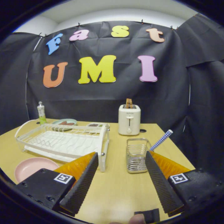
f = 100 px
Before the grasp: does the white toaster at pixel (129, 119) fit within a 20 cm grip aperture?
Yes
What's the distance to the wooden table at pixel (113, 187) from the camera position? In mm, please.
About 195 mm.
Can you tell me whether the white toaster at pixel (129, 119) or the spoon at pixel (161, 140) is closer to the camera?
The spoon is nearer the lens.
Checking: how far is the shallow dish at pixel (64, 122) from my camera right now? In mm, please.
684 mm.
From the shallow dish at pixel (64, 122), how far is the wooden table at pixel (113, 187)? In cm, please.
It's about 66.7 cm.
